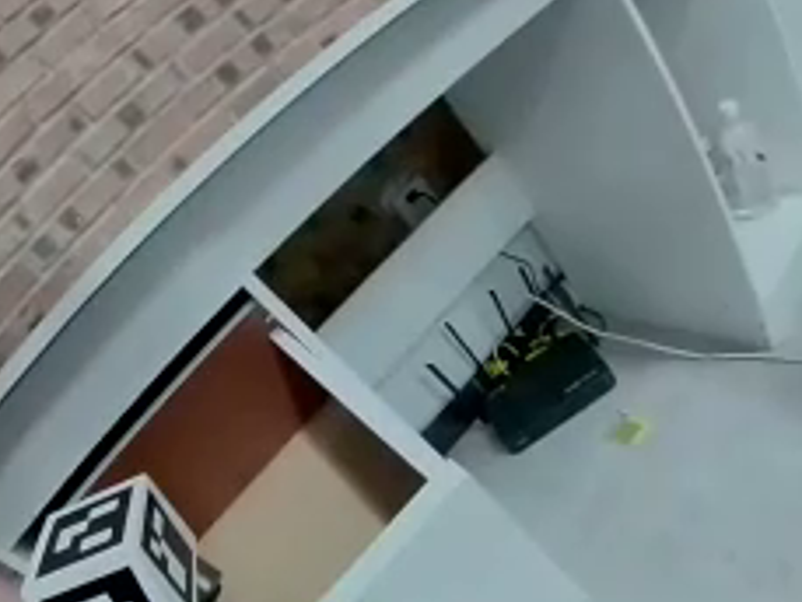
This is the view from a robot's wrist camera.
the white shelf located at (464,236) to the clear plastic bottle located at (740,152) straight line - 529 millimeters
